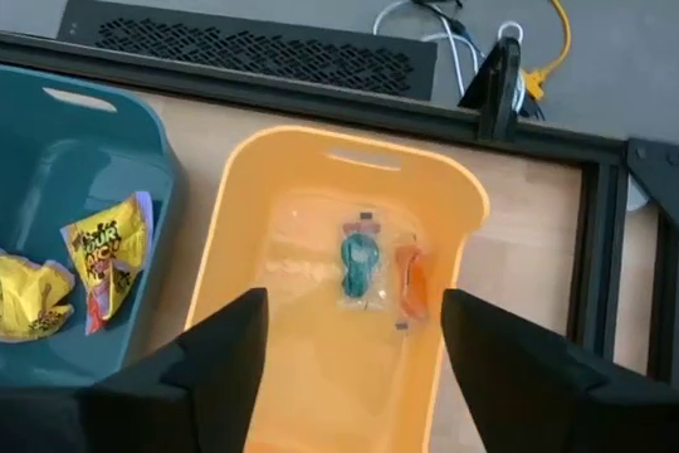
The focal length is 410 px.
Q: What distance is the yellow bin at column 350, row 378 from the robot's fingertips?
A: 0.186 m
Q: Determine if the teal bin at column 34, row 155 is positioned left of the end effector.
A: Yes
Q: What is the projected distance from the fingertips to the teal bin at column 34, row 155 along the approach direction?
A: 0.203 m
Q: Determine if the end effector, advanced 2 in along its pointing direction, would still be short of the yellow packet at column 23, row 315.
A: Yes
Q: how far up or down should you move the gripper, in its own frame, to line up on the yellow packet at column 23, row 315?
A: Down: 0.086 m
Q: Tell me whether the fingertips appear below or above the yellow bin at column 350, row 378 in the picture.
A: Above
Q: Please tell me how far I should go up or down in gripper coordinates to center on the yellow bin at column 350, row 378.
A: Down: 0.135 m
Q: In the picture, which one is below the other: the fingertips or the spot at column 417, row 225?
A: The fingertips
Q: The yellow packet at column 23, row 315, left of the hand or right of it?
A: Left
